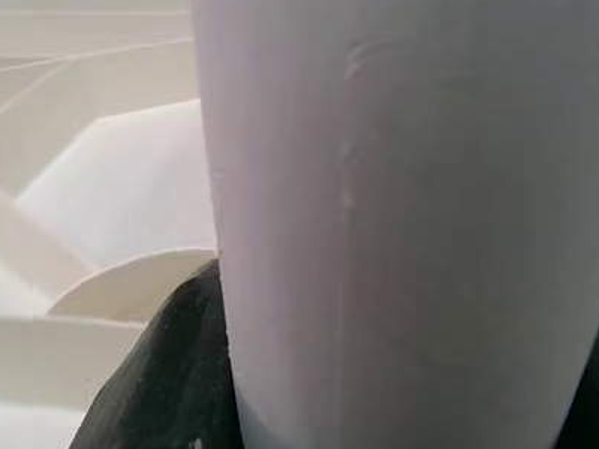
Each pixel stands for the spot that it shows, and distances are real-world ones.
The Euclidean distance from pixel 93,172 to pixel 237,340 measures 17.3cm.
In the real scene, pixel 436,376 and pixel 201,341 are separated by 2.5cm, point to point.
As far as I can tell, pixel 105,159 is 22.4cm from the camera.
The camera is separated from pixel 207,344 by 6.3cm.
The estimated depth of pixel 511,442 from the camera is 5.6cm.
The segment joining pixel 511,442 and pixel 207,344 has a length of 3.1cm.
